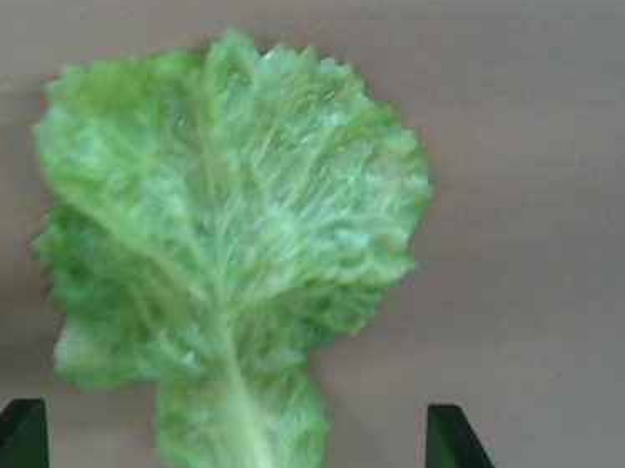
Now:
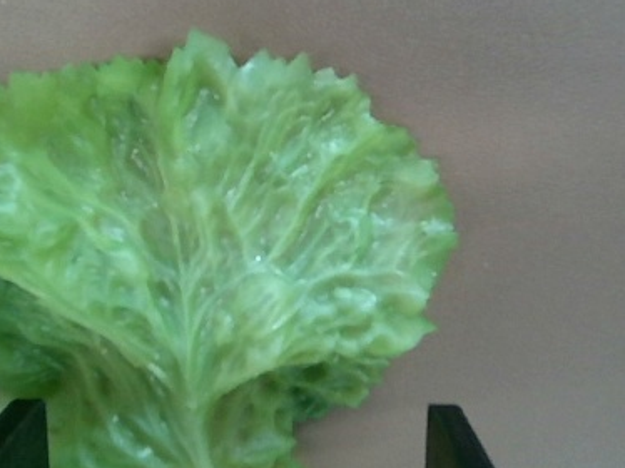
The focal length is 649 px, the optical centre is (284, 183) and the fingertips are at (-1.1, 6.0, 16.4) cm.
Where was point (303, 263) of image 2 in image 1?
[310, 210]
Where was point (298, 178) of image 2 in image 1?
[306, 143]
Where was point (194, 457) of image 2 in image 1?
[225, 362]
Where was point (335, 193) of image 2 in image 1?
[336, 156]
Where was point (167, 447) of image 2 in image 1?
[205, 353]
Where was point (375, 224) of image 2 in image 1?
[367, 181]
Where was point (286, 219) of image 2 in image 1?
[297, 176]
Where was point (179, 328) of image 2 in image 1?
[215, 258]
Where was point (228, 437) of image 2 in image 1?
[252, 348]
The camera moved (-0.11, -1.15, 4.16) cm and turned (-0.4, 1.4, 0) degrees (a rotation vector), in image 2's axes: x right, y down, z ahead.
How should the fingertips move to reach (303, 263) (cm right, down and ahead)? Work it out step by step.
In image 1: (310, 210)
Lens distortion: small
With the camera's turn undone = (310, 210) rotated by (0.4, -1.4, 0) degrees = (294, 205)
Parallax in y = 205 - 263 = -58 px
Pixels from centre = 205 - 183 = 22 px
Depth = (focal length * move down - pixels from centre * move ahead) / parallax = (649 * (-1.15) - 22 * 4.16) / (-58) = (-746.35 - 91.52) / (-58) = -837.87 / (-58) = 14.4 cm
Right of the camera = (x - centre x) * depth / focal length = (303 - 284) * 14.4 / 649 = 0.4 cm
Down from the camera = (y - centre y) * depth / focal length = (263 - 183) * 14.4 / 649 = 1.8 cm
From the fingertips = (right, down, depth) - fingertips = (0.4, 1.8, 14.4) - (-1.1, 6.0, 16.4) = (1.5, -4.2, -2.0) cm
Would the fingertips close on that exact spot? no
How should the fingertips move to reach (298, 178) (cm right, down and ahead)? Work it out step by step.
In image 1: (306, 143)
Lens distortion: small
With the camera's turn undone = (306, 143) rotated by (0.4, -1.4, 0) degrees = (290, 138)
Parallax in y = 138 - 178 = -40 px
Pixels from centre = 138 - 183 = -45 px
Depth = (focal length * move down - pixels from centre * move ahead) / parallax = (649 * (-1.15) - (-45) * 4.16) / (-40) = (-746.35 - (-187.2)) / (-40) = -559.15 / (-40) = 14.0 cm
Right of the camera = (x - centre x) * depth / focal length = (298 - 284) * 14.0 / 649 = 0.3 cm
Down from the camera = (y - centre y) * depth / focal length = (178 - 183) * 14.0 / 649 = -0.1 cm
From the fingertips = (right, down, depth) - fingertips = (0.3, -0.1, 14.0) - (-1.1, 6.0, 16.4) = (1.4, -6.1, -2.4) cm
Would the fingertips close on that exact spot? no
